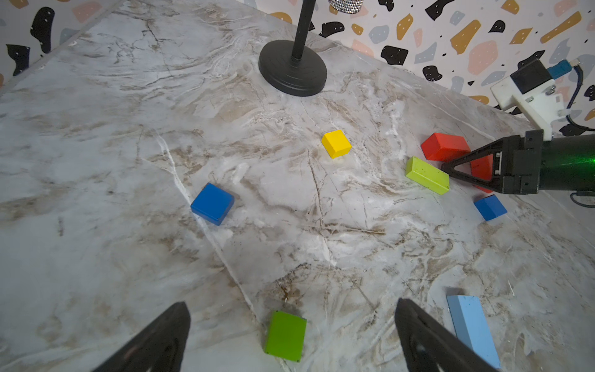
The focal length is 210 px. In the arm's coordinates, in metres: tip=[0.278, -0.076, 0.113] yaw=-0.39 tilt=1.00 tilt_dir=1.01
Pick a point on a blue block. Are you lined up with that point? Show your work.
Blue block: pixel (213, 203)
Going straight down, the gripper lands at: (261, 320)
Offset right in the picture ≈ -0.055 m
Offset up in the picture ≈ 0.093 m
Picture right, in the arm's axes = (cos(yaw), sin(yaw)) = (cos(-0.39), sin(-0.39)) = (0.925, -0.380)
Picture up, in the arm's axes = (-sin(yaw), cos(yaw)) = (0.380, 0.925)
Move = offset right × picture right + offset up × picture up = -0.055 × (0.925, -0.380) + 0.093 × (0.380, 0.925) = (-0.016, 0.107) m
Goal = tip + move = (0.278, -0.076) + (-0.016, 0.107) = (0.262, 0.031) m
Length of the move = √((-0.016)² + 0.107²) = 0.108 m
Lined up (within 0.02 m)? 0.108 ≥ 0.02, so no
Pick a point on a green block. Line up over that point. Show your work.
Green block: pixel (284, 335)
Going straight down, the gripper lands at: (261, 320)
Offset right in the picture ≈ 0.018 m
Offset up in the picture ≈ -0.011 m
Picture right, in the arm's axes = (cos(yaw), sin(yaw)) = (cos(-0.39), sin(-0.39)) = (0.925, -0.380)
Picture up, in the arm's axes = (-sin(yaw), cos(yaw)) = (0.380, 0.925)
Move = offset right × picture right + offset up × picture up = 0.018 × (0.925, -0.380) + (-0.011) × (0.380, 0.925) = (0.012, -0.017) m
Goal = tip + move = (0.278, -0.076) + (0.012, -0.017) = (0.290, -0.093) m
Length of the move = √(0.012² + (-0.017)²) = 0.021 m
Lined up to begin with (within 0.02 m)? 0.021 ≥ 0.02, so no
